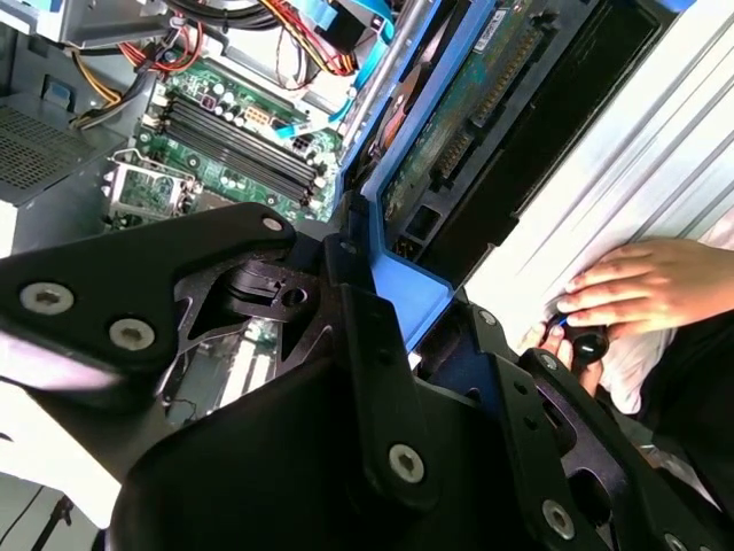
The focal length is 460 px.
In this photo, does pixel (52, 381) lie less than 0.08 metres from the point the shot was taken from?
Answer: Yes
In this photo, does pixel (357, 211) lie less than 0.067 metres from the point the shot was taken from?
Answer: No
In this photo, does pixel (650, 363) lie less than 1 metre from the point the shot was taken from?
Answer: Yes
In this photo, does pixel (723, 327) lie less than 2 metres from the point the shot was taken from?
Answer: Yes
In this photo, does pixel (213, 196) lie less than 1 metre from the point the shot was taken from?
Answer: Yes
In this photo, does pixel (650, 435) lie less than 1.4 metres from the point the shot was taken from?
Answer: Yes
